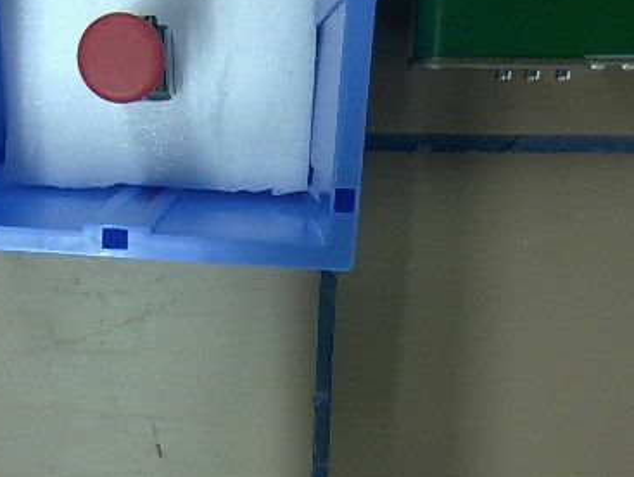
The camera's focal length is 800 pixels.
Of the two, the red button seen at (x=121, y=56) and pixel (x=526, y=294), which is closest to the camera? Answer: the red button seen at (x=121, y=56)
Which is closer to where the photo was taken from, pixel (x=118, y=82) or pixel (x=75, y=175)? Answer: pixel (x=118, y=82)
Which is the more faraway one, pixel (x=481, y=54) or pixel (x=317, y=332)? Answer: pixel (x=317, y=332)
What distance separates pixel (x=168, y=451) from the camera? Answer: 19.3 inches
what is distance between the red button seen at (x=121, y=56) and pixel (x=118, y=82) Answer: 0.4 inches
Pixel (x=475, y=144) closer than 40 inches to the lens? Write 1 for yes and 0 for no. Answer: 1
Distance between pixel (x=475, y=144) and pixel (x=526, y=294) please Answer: 3.8 inches
